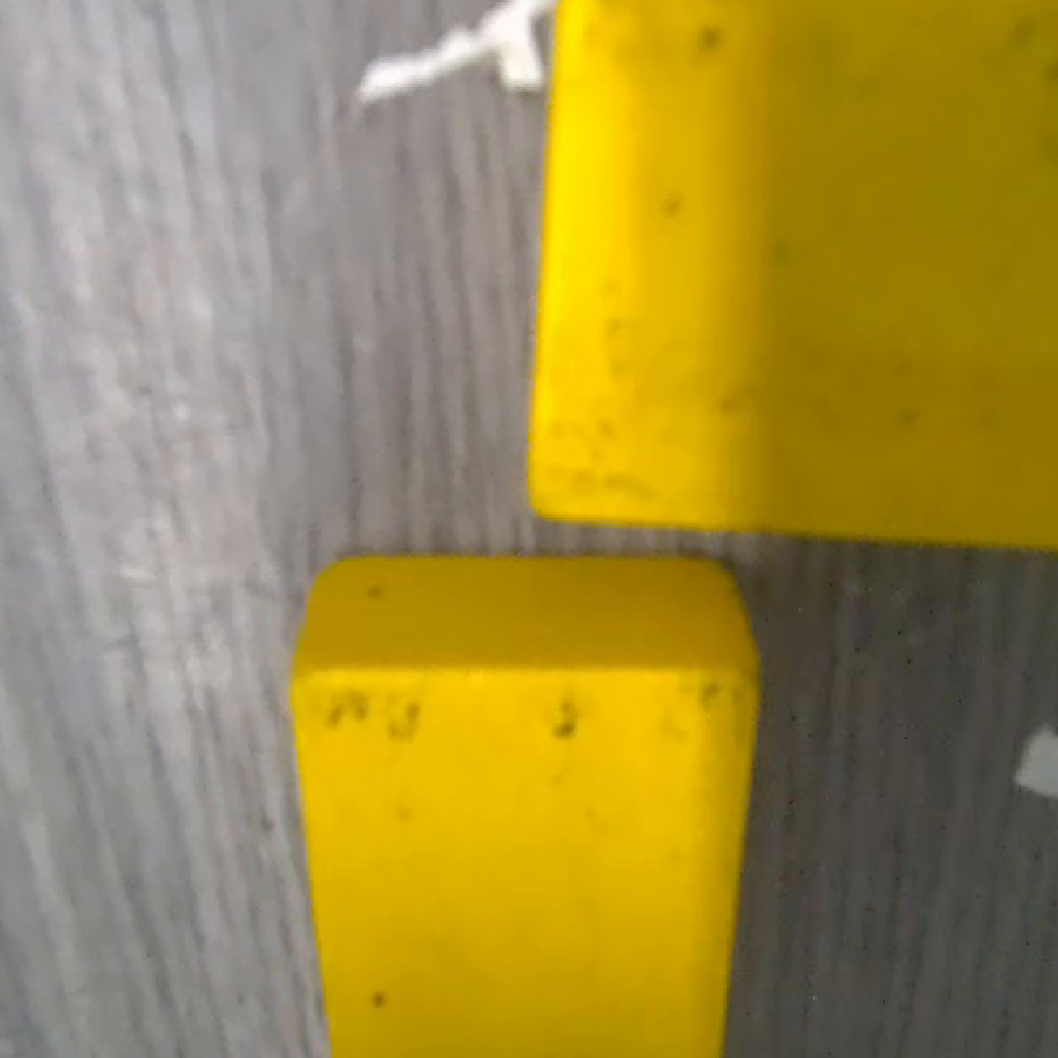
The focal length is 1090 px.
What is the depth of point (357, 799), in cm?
6.9
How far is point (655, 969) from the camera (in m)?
0.075
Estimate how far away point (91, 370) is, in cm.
7.3
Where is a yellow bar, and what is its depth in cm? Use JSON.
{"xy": [527, 708], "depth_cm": 6.7}
